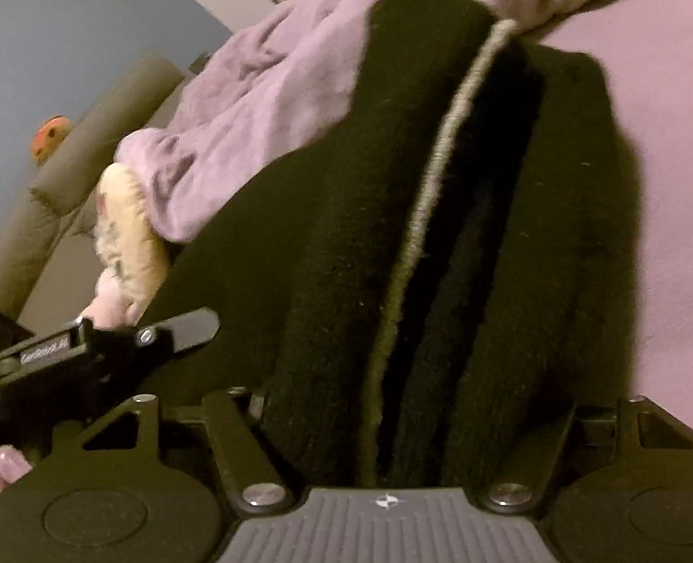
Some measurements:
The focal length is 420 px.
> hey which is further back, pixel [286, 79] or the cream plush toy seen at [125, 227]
The cream plush toy seen at [125, 227].
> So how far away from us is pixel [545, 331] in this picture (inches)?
About 3.1 in.
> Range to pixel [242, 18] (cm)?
About 200.7 cm.
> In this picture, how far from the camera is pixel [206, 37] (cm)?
About 199.8 cm.
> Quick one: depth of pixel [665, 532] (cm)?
About 3.7 cm.
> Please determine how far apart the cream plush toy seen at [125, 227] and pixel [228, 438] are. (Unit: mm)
About 694 mm.
